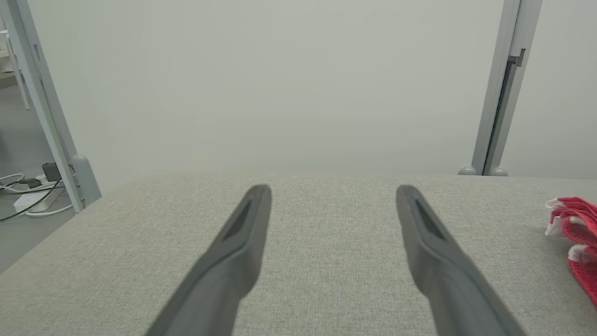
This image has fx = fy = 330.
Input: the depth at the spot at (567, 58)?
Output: 58.9 cm.
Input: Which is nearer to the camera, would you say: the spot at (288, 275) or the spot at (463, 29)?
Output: The spot at (288, 275).
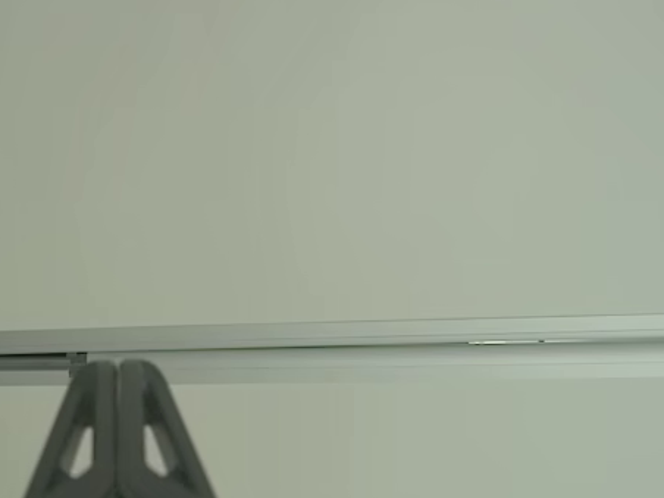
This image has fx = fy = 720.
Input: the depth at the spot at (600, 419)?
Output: 88.8 cm.
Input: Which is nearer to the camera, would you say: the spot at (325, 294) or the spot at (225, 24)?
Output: The spot at (225, 24).
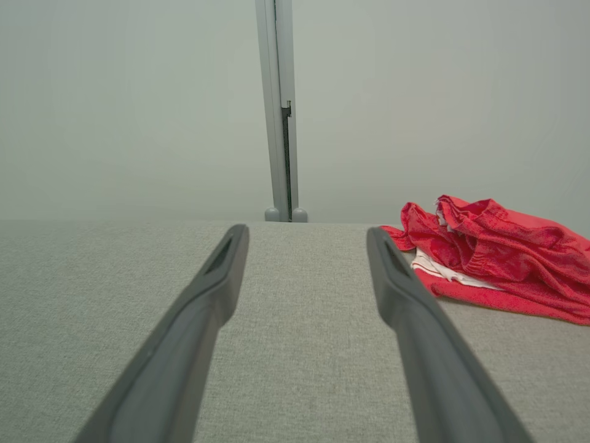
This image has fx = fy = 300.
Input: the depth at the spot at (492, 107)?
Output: 59.1 cm.
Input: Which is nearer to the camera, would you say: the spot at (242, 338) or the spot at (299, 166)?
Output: The spot at (242, 338).
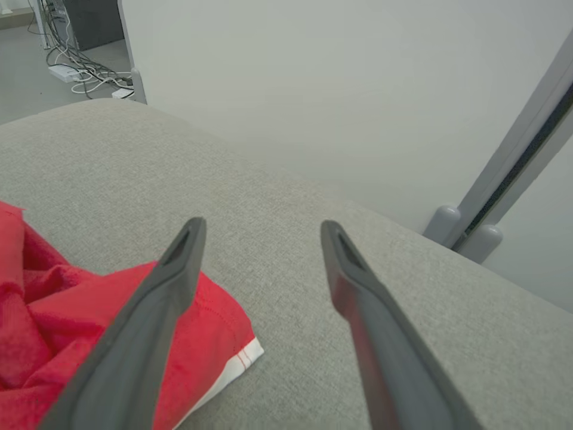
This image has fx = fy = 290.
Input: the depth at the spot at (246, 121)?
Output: 74.3 cm.
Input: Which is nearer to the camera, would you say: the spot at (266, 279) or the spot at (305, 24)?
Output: The spot at (266, 279).
